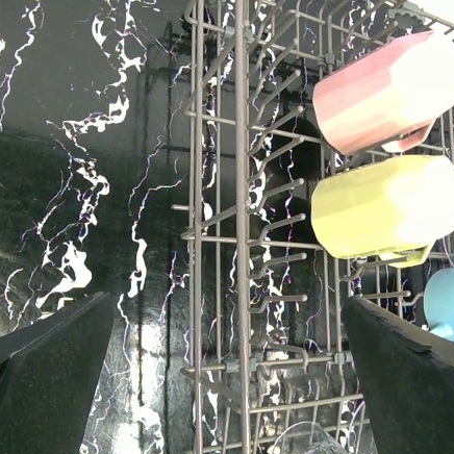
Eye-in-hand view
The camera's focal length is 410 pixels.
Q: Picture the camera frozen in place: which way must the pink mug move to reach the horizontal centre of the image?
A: left
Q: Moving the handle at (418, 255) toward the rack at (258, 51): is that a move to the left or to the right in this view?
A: left
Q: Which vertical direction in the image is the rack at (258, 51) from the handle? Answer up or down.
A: up
